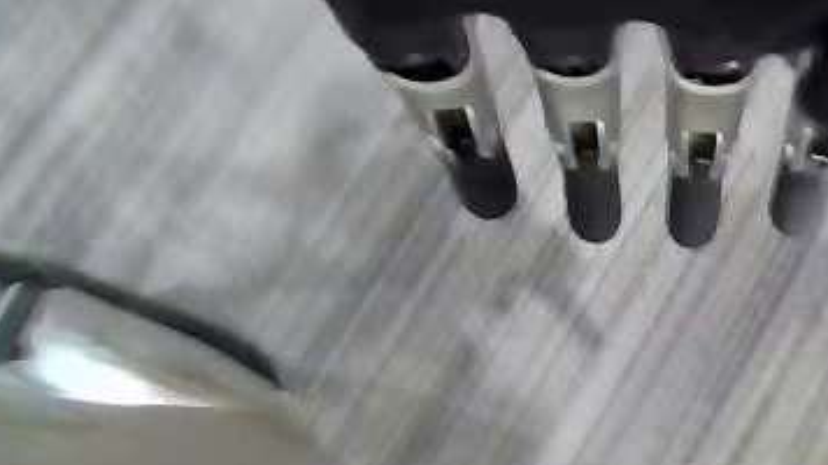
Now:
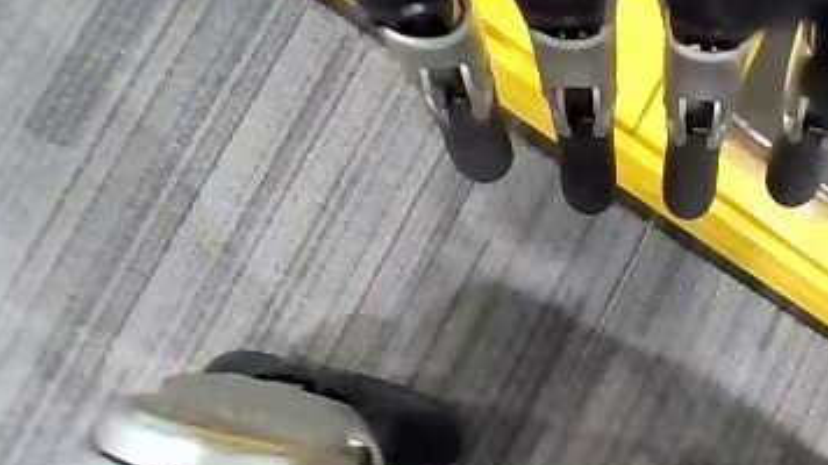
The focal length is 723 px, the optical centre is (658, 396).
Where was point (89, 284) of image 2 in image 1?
hidden
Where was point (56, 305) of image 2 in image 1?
hidden
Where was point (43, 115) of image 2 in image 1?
out of view
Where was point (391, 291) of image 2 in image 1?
hidden
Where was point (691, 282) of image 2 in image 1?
out of view
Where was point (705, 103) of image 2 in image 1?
on the gripper
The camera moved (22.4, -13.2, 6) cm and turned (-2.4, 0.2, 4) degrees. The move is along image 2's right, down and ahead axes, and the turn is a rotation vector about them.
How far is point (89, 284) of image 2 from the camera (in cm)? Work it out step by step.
Match in image 1: hidden, so can't triangulate
Depth ≈ 50.4 cm
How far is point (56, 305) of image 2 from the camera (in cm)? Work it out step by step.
Match in image 1: hidden, so can't triangulate
Depth ≈ 49.9 cm
